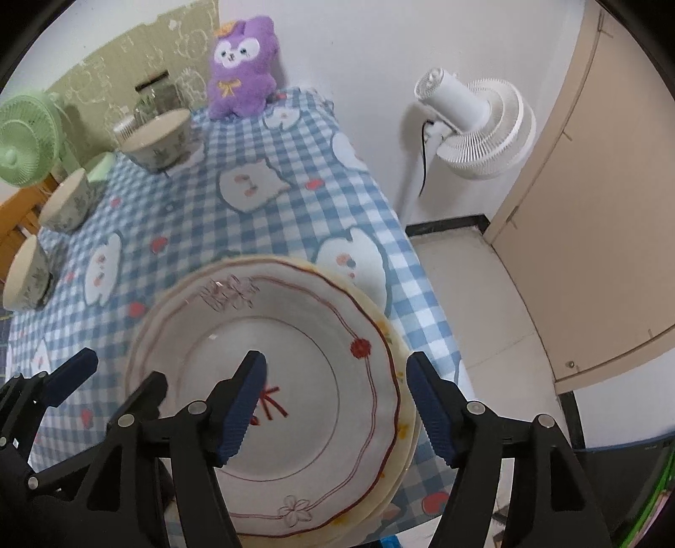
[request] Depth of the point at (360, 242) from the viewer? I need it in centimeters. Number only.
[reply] 24.3
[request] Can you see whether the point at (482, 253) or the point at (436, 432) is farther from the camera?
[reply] point at (482, 253)
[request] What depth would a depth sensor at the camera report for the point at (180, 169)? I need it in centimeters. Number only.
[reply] 31.2
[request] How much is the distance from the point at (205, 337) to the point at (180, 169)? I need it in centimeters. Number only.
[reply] 29.6
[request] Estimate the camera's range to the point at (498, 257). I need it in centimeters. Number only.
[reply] 112.8
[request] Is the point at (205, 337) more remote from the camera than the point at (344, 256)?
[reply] no
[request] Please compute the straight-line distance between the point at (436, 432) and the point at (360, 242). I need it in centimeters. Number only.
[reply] 19.2
